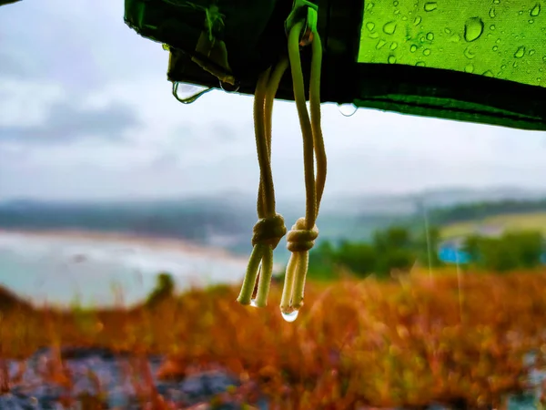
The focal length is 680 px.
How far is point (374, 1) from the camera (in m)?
0.224
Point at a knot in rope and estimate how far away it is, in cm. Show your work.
Position in the image: (301, 237)
Edge pixels: (291, 251), (315, 225)
Size in the image = √((315 - 291)² + (251 - 225)²) = 35 px
Actual size ≈ 1.0 cm
Distance = focal length · actual size / size in the image = 680 · 1.0 / 35 = 19.4 cm
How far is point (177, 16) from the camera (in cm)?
18.2
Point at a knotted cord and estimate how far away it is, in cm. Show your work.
Position in the image: (265, 197)
Edge pixels: (284, 314), (300, 22)
Size in the image = √((300 - 284)² + (314 - 22)²) = 292 px
Actual size ≈ 8.1 cm
Distance = focal length · actual size / size in the image = 680 · 8.1 / 292 = 18.9 cm
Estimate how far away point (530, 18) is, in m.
0.236
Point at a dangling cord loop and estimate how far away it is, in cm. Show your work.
Position in the image: (313, 184)
Edge pixels: (294, 318), (302, 23)
Size in the image = √((302 - 294)² + (318 - 23)²) = 295 px
Actual size ≈ 8.3 cm
Distance = focal length · actual size / size in the image = 680 · 8.3 / 295 = 19.1 cm
